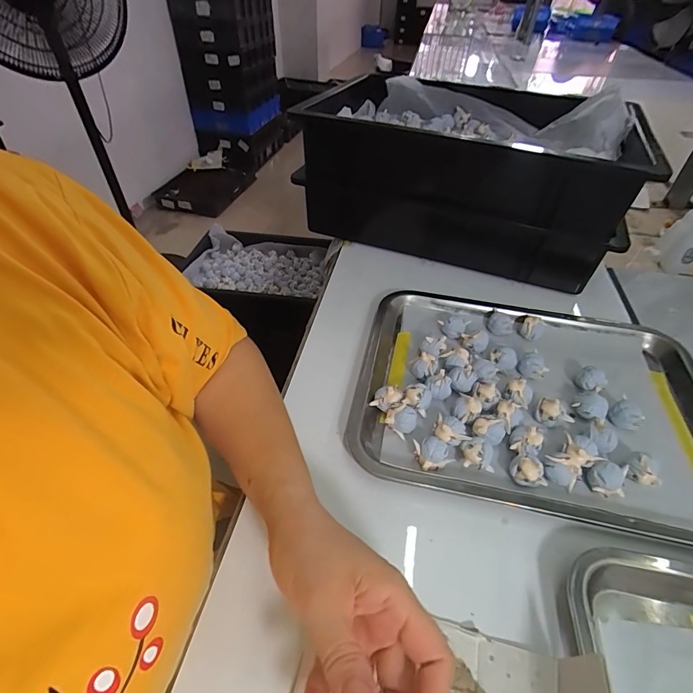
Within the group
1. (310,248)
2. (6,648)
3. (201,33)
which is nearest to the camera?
(6,648)

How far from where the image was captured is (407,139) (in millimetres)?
480

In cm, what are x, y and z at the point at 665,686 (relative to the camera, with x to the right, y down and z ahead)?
(20.4, 21.8, 25.4)

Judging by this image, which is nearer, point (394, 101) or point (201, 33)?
point (394, 101)

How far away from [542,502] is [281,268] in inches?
36.81

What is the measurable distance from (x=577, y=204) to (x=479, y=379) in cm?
24.5

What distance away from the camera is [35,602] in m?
0.155

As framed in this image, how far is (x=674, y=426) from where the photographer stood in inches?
15.85

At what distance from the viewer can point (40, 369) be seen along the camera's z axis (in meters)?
0.171

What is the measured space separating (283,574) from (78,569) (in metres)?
0.097

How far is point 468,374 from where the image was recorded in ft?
1.332

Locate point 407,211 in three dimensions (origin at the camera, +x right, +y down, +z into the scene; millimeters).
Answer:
(90, -199, 581)

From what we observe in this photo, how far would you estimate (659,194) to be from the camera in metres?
0.842

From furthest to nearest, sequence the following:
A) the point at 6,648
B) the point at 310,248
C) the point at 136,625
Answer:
the point at 310,248, the point at 136,625, the point at 6,648

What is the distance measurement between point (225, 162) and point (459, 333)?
8.641 ft

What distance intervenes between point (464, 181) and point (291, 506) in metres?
0.430

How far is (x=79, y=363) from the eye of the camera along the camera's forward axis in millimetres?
184

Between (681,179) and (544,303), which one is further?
(681,179)

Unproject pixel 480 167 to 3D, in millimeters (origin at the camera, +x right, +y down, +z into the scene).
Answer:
(159, -212, 470)

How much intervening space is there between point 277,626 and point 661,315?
2.009 feet

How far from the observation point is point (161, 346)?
0.241 metres

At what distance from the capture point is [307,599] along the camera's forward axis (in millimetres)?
203
